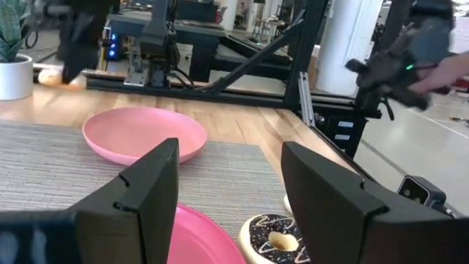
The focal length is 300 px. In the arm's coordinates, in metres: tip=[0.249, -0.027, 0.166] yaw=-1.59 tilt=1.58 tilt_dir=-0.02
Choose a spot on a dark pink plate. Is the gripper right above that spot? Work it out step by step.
Dark pink plate: at (124, 131)
Spot straight below the gripper: below the picture
Error right in the picture ~ -0.125 m
Error up in the picture ~ 0.364 m
Picture right, in the arm's axes = (cos(yaw), sin(yaw)) = (cos(-1.59), sin(-1.59)) = (-0.019, -1.000)
Picture up, in the arm's axes = (-sin(yaw), cos(yaw)) = (1.000, -0.019)
Move = error right * picture right + error up * picture up = -0.125 * (-0.019, -1.000) + 0.364 * (1.000, -0.019) = (0.366, 0.118) m
Goal = tip + move = (0.249, -0.027) + (0.366, 0.118) = (0.615, 0.091) m
Distance to move = sqrt(0.366**2 + 0.118**2) = 0.385 m
Lined up (within 0.02 m)? 0.385 >= 0.02, so no
